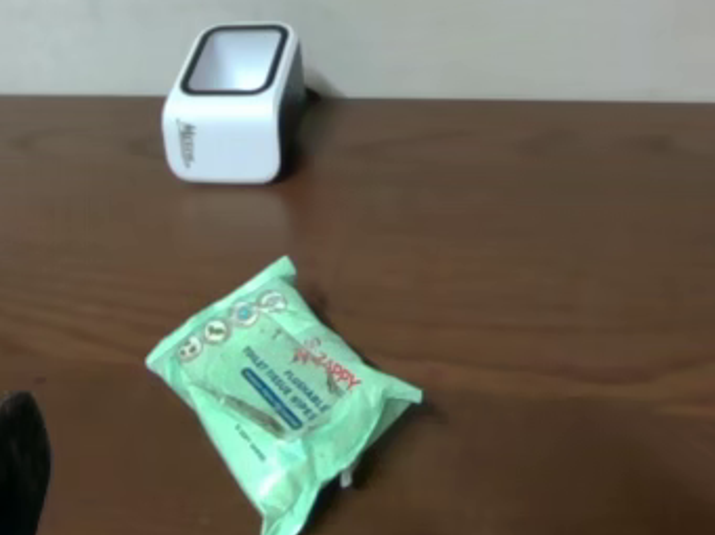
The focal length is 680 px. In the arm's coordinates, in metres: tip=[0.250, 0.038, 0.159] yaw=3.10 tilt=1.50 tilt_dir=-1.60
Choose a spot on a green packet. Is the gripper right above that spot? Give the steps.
Green packet: pixel (294, 405)
Going straight down, the gripper lands: below the image
Gap right in the image ≈ -0.044 m
Gap up in the image ≈ 0.136 m
Image right, in the arm's axes = (cos(yaw), sin(yaw)) = (cos(3.10), sin(3.10)) = (-0.999, 0.042)
Image up, in the arm's axes = (-sin(yaw), cos(yaw)) = (-0.042, -0.999)
Move = gap right * image right + gap up * image up = -0.044 * (-0.999, 0.042) + 0.136 * (-0.042, -0.999) = (0.038, -0.138) m
New position = tip + move = (0.250, 0.038) + (0.038, -0.138) = (0.288, -0.100) m
Length of the move = sqrt(0.038^2 + (-0.138)^2) = 0.143 m
Lined up (within 0.02 m)? 0.143 >= 0.02, so no
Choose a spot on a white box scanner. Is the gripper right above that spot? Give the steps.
White box scanner: pixel (235, 103)
Going straight down, the gripper lands: below the image
Gap right in the image ≈ -0.108 m
Gap up in the image ≈ 0.377 m
Image right, in the arm's axes = (cos(yaw), sin(yaw)) = (cos(3.10), sin(3.10)) = (-0.999, 0.042)
Image up, in the arm's axes = (-sin(yaw), cos(yaw)) = (-0.042, -0.999)
Move = gap right * image right + gap up * image up = -0.108 * (-0.999, 0.042) + 0.377 * (-0.042, -0.999) = (0.092, -0.381) m
New position = tip + move = (0.250, 0.038) + (0.092, -0.381) = (0.342, -0.343) m
Length of the move = sqrt(0.092^2 + (-0.381)^2) = 0.392 m
Lined up (within 0.02 m)? 0.392 >= 0.02, so no
